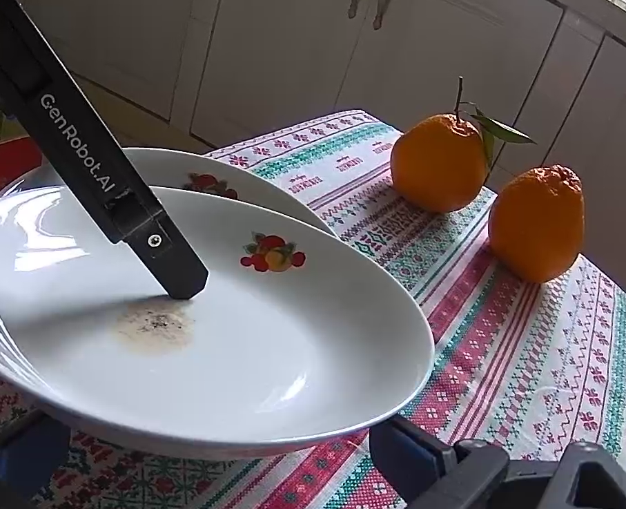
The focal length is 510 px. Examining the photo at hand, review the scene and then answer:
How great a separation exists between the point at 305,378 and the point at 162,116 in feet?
4.525

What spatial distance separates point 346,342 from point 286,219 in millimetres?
64

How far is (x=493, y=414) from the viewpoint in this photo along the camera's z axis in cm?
26.7

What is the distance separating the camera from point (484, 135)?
393 mm

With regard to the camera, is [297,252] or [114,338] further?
[297,252]

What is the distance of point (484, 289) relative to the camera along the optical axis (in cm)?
36.3

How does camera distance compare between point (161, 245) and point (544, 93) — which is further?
point (544, 93)

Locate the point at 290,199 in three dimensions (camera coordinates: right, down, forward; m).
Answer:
(-0.012, -0.030, 0.284)

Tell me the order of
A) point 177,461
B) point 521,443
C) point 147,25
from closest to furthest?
point 177,461
point 521,443
point 147,25

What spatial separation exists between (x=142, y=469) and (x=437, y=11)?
100.3 centimetres

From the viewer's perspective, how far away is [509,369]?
304 mm

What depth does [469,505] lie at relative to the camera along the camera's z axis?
0.237 feet

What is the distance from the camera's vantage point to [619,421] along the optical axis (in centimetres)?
30.6

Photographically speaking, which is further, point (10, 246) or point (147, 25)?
point (147, 25)

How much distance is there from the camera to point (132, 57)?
135.5 cm

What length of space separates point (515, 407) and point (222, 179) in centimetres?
21.7

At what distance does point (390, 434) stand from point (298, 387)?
41 mm

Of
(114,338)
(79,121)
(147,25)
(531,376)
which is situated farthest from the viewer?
(147,25)

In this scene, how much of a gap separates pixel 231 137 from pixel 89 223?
117.0 centimetres

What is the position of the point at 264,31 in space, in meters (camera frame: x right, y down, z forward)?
(-0.097, -0.527, 1.133)

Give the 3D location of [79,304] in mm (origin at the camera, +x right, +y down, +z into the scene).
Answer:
(-77, 16, 157)

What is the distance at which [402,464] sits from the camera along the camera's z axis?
116mm

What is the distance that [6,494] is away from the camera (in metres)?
0.062
